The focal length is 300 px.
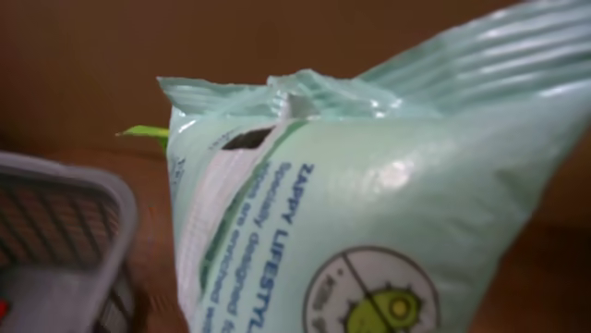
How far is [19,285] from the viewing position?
466 millimetres

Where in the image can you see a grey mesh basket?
(65, 230)

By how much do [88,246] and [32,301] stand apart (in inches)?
5.34

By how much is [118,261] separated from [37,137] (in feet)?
1.851

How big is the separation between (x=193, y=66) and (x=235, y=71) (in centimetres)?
7.2

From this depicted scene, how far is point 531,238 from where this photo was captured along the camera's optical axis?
2.605ft

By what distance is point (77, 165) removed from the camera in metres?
0.646

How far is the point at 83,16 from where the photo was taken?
0.454 meters

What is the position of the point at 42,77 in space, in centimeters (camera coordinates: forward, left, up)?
(53.8, 46.2, 16.3)

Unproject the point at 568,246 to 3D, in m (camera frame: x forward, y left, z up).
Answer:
(0.791, -0.724, -0.211)

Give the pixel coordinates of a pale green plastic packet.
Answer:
[369,213]

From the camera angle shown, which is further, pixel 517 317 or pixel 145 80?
pixel 517 317

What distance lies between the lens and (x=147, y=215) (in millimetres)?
609

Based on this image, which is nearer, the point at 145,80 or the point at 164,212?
the point at 145,80

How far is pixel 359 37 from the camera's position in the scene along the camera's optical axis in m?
0.439

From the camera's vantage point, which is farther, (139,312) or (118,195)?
(139,312)

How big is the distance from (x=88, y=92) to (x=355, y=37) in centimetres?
49.3

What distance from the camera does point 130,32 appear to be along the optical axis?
0.463m

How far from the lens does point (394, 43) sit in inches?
17.34
